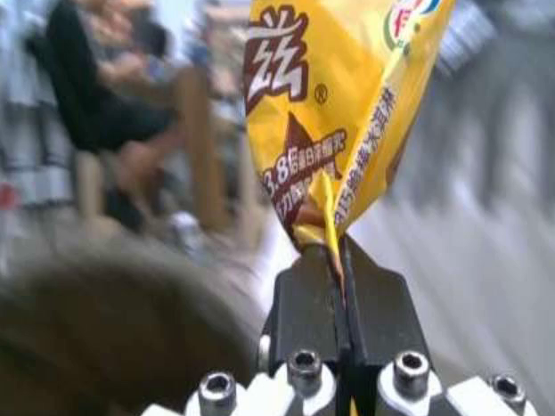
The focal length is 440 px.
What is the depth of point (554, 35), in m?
0.273
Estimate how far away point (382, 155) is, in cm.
13.6
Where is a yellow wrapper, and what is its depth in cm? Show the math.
Location: (353, 2)
Endpoints: (244, 66), (422, 91)
Size in the image = √((422 - 244)² + (91 - 66)²) = 180 px
Real size ≈ 6.0 cm
Depth = focal length × real size / size in the image = 440 × 6.0 / 180 = 14.7 cm
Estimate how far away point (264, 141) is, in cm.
14.7
